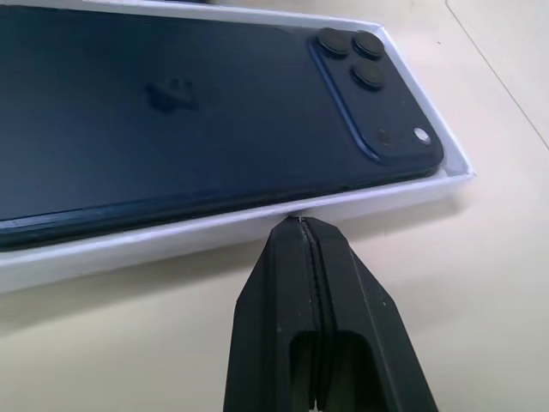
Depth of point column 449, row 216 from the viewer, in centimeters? The camera is 15.2 cm from point column 449, row 216.
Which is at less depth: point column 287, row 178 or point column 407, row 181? Point column 287, row 178 is the nearer one.
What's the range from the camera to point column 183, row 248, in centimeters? It's 9.5 cm away.
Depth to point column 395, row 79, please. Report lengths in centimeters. About 14.6 cm from the camera.
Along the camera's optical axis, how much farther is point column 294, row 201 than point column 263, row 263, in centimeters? Approximately 2.8 cm.
